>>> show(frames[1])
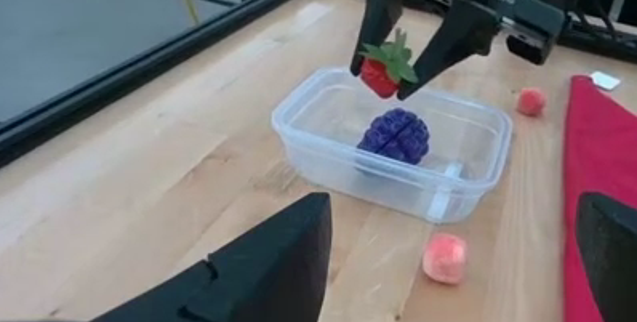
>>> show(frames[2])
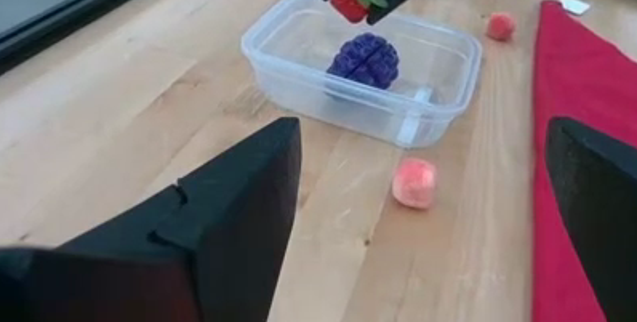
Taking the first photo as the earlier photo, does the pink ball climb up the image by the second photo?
yes

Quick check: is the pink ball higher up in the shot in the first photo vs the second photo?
no

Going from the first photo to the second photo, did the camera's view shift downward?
yes

